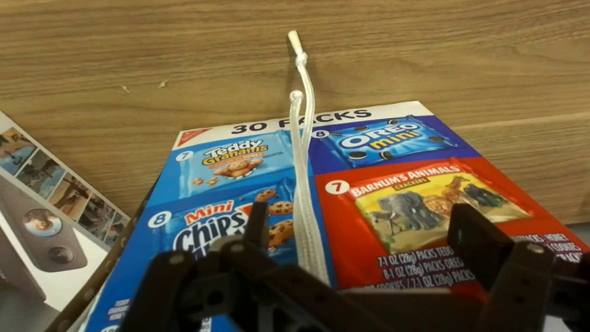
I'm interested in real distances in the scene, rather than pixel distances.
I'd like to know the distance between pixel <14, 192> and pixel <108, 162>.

That's roughly 7.9 centimetres.

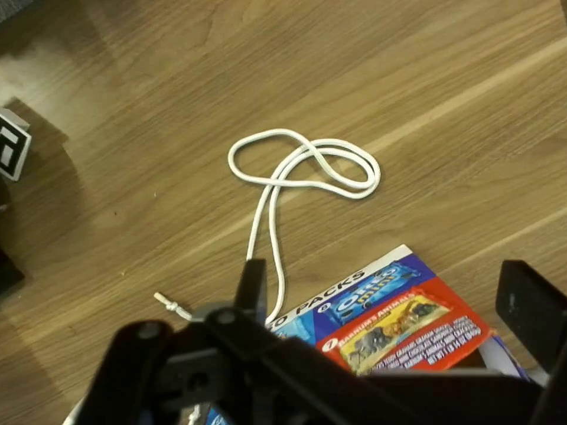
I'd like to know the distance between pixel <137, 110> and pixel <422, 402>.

That's roughly 43.0 centimetres.

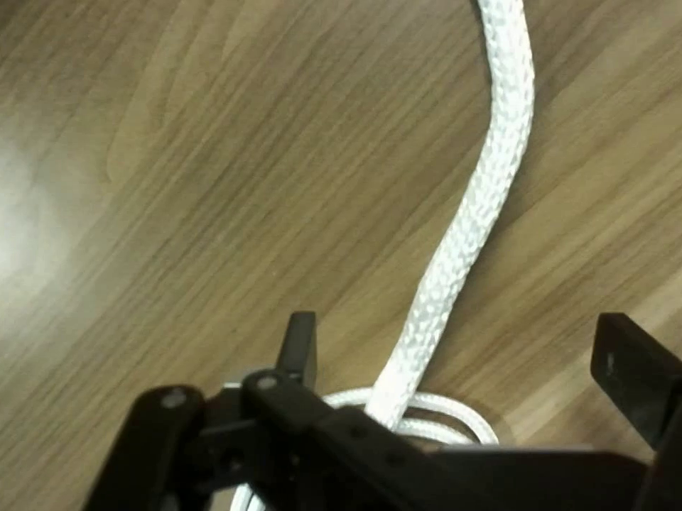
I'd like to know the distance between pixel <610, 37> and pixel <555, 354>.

That's roughly 11.0 centimetres.

